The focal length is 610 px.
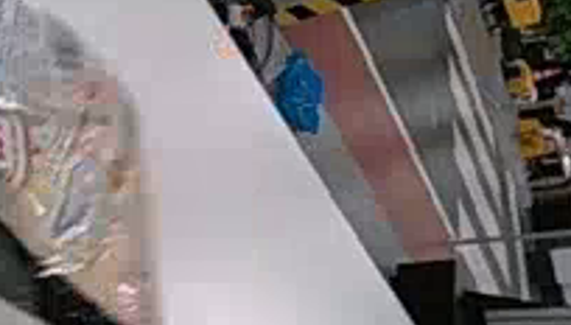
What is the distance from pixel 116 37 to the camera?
1.416 feet

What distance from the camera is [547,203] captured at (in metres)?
10.706

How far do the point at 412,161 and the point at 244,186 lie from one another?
3.874 meters

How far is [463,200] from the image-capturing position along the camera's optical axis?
5738 mm

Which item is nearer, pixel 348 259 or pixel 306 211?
pixel 306 211

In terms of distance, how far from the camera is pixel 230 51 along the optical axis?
602mm

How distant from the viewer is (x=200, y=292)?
0.489m

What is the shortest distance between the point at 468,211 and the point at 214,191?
560.7cm

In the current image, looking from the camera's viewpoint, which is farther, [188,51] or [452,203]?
[452,203]

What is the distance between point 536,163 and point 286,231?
35.736 feet

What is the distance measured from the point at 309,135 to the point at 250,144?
7.096ft

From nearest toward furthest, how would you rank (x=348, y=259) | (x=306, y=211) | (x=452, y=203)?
(x=306, y=211), (x=348, y=259), (x=452, y=203)

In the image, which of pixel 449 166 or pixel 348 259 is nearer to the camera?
pixel 348 259

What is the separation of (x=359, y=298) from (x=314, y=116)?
5.793ft

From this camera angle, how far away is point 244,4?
221.6 cm

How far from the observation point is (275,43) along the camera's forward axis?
2427 mm

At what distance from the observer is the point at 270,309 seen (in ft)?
1.978

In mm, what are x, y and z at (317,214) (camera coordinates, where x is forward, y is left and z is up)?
(739, -35, -60)

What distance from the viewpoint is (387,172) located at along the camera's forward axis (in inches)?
148.94

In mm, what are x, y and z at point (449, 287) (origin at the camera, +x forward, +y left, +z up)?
(3115, -762, -589)

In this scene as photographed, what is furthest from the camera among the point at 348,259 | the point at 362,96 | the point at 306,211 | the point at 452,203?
the point at 452,203

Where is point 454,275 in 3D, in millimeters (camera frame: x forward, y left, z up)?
(3164, -800, -544)

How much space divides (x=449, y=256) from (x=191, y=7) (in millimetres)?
4580
